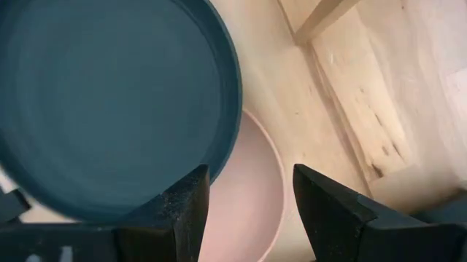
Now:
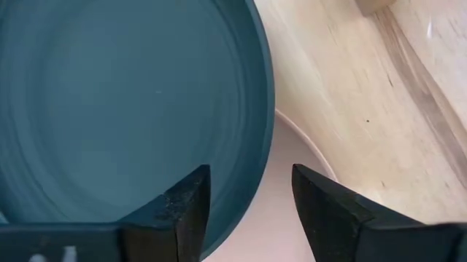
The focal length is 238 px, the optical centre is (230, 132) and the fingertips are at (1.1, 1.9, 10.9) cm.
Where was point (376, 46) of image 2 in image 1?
[302, 65]
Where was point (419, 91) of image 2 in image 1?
[325, 96]
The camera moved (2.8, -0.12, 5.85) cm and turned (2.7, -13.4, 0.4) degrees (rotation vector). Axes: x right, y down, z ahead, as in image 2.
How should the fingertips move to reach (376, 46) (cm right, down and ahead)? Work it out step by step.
Same point in image 1: (302, 65)
Lens distortion: small
With the camera's turn undone = (302, 65) rotated by (-2.7, 13.4, -0.4) degrees = (367, 70)
Shift in y = 70 - 46 = 24 px
Pixels from centre = 70 - 132 = -62 px
Depth = (focal length * move down - pixels from centre * move ahead) / shift = (238 * (-0.12) - (-62) * 5.85) / 24 = (-28.56 - (-362.7)) / 24 = 334.14 / 24 = 13.9 cm
Right of the camera = (x - centre x) * depth / focal length = (376 - 230) * 13.9 / 238 = 8.5 cm
Down from the camera = (y - centre y) * depth / focal length = (46 - 132) * 13.9 / 238 = -5.0 cm
From the fingertips = (right, down, depth) - fingertips = (8.5, -5.0, 13.9) - (1.1, 1.9, 10.9) = (7.4, -6.9, 3.0) cm
Between the fingers? no
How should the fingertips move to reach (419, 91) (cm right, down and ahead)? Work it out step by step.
Same point in image 1: (325, 96)
Lens distortion: small
With the camera's turn undone = (325, 96) rotated by (-2.7, 13.4, -0.4) degrees = (396, 102)
Shift in x = 396 - 419 = -23 px
Pixels from centre = 396 - 230 = 166 px
Depth = (focal length * move right - pixels from centre * move ahead) / shift = (238 * 2.8 - 166 * 5.85) / (-23) = (666.4 - 971.1) / (-23) = -304.7 / (-23) = 13.2 cm
Right of the camera = (x - centre x) * depth / focal length = (419 - 230) * 13.2 / 238 = 10.5 cm
Down from the camera = (y - centre y) * depth / focal length = (91 - 132) * 13.2 / 238 = -2.3 cm
From the fingertips = (right, down, depth) - fingertips = (10.5, -2.3, 13.2) - (1.1, 1.9, 10.9) = (9.4, -4.2, 2.3) cm
Between the fingers? no
